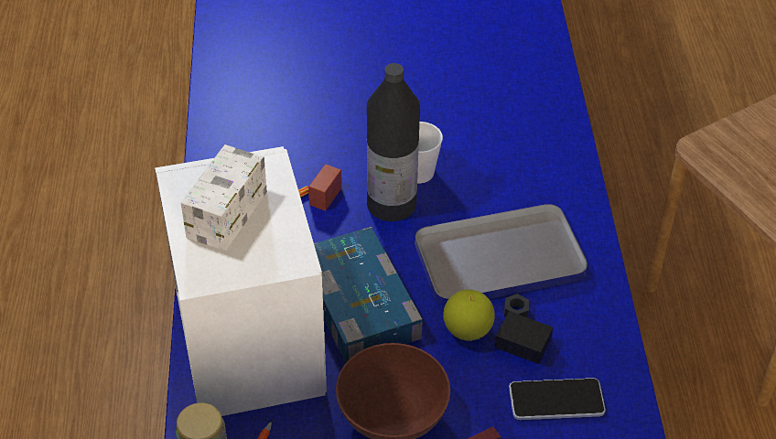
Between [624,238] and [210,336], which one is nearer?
[210,336]

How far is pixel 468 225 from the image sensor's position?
88.91 inches

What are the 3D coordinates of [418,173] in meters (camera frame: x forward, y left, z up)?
(2.311, -0.055, 0.082)

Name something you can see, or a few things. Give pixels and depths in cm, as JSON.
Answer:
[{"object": "nut", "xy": [516, 302], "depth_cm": 213.6}, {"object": "block", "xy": [325, 187], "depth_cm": 225.9}]

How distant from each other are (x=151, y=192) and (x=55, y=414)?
0.682 meters

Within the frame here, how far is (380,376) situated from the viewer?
6.632ft

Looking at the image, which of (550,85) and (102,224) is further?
(102,224)

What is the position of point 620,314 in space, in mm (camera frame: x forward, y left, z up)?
(2134, -383, -156)

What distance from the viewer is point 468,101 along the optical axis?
248.8 centimetres

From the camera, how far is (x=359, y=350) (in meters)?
2.049

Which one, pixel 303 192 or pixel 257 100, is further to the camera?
pixel 257 100

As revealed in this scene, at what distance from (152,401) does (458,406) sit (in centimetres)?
103.4

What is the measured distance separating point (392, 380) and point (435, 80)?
732mm

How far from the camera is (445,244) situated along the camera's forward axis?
223.1 cm

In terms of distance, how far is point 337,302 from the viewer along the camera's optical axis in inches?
81.78

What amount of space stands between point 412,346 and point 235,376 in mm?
277

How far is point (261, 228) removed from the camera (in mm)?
1865

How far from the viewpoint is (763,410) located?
282.6 cm
